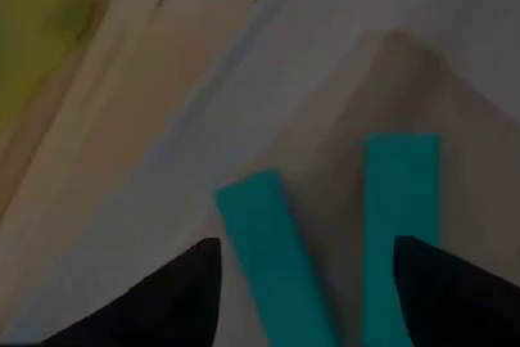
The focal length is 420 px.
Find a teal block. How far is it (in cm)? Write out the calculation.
Location: (251, 202)
Endpoints: (249, 287), (311, 265)
Size in pixels = √((311 - 249)² + (287 - 265)²) = 66 px
Actual size ≈ 2.5 cm
Distance from the camera = focal length · actual size / size in pixels = 420 · 2.5 / 66 = 15.9 cm
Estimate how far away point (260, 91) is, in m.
0.166
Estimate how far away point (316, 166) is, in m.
0.162
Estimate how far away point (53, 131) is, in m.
0.190
